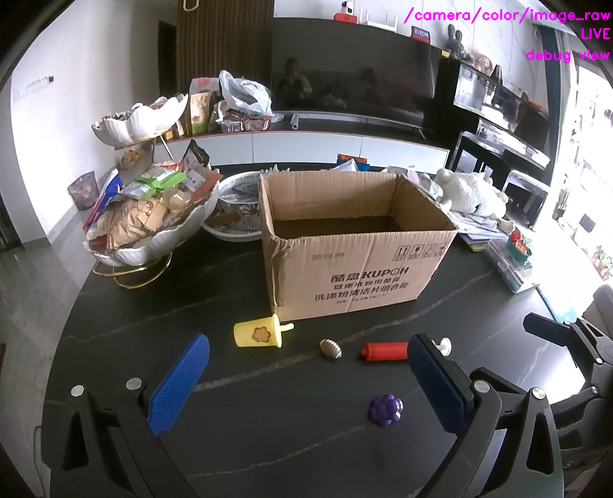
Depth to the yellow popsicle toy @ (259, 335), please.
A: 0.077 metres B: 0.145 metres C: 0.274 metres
C

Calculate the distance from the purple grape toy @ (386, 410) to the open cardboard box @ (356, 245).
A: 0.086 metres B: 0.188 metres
B

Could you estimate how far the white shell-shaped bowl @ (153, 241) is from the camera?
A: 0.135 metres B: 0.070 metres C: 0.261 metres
C

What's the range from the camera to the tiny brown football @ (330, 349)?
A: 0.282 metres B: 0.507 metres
A

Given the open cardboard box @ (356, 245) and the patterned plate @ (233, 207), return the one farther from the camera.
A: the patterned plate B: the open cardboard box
A

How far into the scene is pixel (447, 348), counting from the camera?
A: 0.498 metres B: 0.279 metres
B

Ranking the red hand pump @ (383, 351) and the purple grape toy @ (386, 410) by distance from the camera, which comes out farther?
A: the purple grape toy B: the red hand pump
B

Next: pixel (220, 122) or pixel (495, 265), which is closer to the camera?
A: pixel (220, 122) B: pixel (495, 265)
B

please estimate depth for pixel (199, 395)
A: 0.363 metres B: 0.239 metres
B

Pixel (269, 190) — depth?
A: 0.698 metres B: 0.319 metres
B

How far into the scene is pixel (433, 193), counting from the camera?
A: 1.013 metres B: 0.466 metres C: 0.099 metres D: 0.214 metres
B

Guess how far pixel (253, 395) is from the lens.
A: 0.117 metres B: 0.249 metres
B

